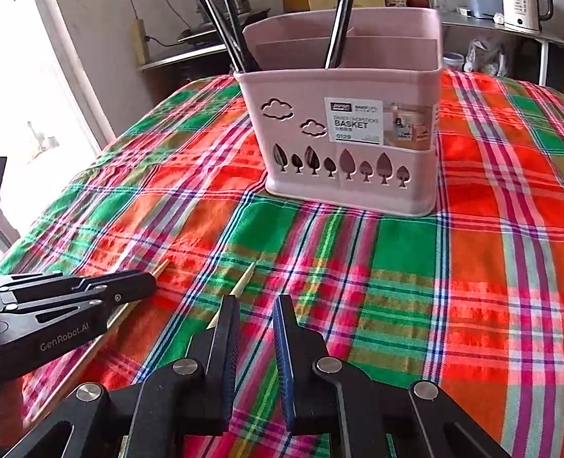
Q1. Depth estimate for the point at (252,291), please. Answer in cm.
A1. Around 20.1 cm.

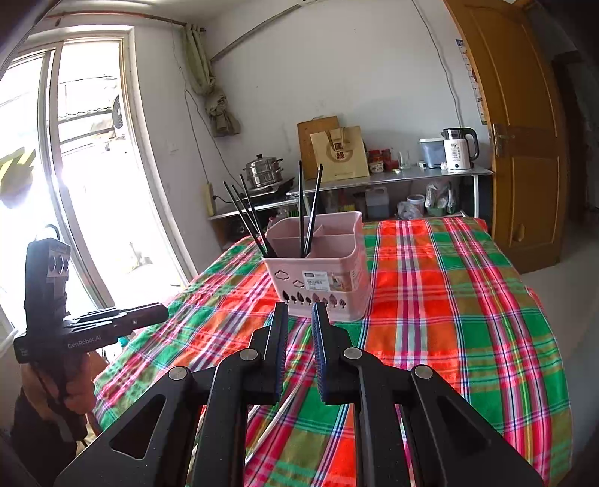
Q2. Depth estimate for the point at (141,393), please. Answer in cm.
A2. Around 25.9 cm.

